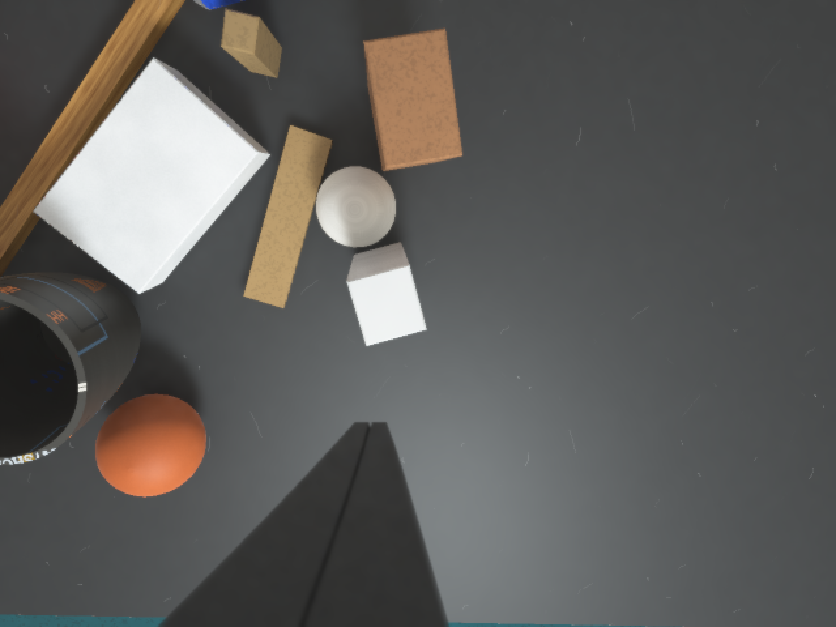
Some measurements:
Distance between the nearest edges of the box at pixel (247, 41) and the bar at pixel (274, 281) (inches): 1.0
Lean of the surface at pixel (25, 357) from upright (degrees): 14
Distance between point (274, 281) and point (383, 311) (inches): 3.9
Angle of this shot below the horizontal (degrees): 75
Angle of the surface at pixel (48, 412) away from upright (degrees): 6
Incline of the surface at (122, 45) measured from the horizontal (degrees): 0
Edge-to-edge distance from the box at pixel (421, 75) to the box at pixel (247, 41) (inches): 1.9
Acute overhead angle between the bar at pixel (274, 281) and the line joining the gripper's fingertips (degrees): 69
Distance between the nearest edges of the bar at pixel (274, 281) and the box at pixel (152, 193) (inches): 0.3
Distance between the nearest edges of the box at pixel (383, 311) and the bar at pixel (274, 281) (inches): 1.2
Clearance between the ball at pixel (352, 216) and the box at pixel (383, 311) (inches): 0.2
